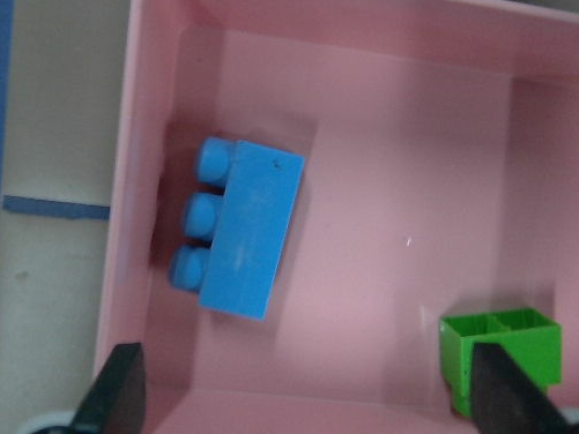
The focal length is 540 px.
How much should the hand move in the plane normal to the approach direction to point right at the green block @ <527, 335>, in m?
right by 0.140m, down by 0.065m
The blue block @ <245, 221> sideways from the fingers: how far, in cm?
left by 2.7cm
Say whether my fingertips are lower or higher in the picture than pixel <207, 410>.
higher
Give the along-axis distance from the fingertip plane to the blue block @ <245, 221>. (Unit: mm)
around 141mm
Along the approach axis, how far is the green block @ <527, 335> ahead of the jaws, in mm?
around 154mm
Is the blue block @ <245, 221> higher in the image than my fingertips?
yes
